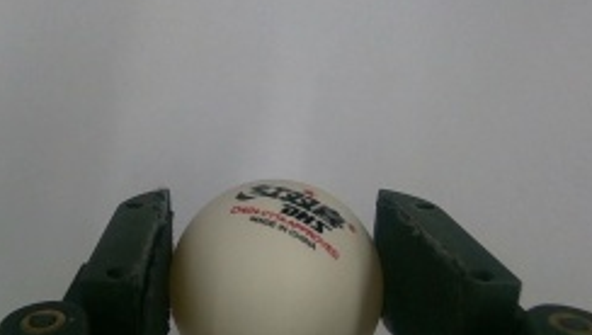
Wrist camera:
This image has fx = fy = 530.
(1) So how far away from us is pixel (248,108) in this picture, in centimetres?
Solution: 19.5
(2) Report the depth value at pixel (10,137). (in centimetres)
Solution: 18.8
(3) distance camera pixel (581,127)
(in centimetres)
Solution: 20.2
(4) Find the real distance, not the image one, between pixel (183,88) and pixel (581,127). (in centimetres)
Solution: 14.4
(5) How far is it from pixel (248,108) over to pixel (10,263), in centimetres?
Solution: 10.6
